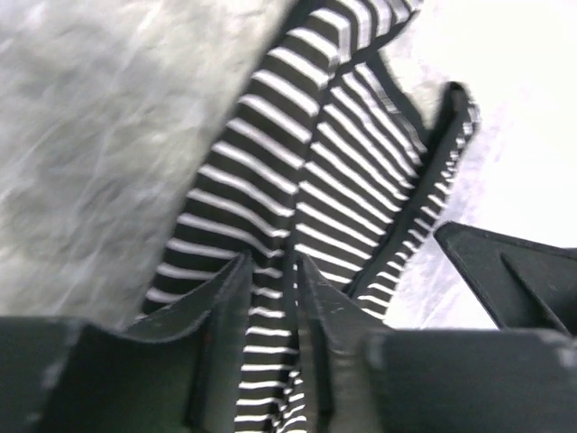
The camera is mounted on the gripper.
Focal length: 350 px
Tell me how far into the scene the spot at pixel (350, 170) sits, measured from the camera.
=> 193 millimeters
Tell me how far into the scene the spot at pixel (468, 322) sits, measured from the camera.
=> 501 millimeters
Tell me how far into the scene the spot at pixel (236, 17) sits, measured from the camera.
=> 121 millimeters
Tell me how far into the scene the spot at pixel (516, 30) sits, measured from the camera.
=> 305 millimeters
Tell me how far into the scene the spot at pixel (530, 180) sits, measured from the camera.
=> 536 millimeters
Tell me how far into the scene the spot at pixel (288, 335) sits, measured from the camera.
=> 182 millimeters
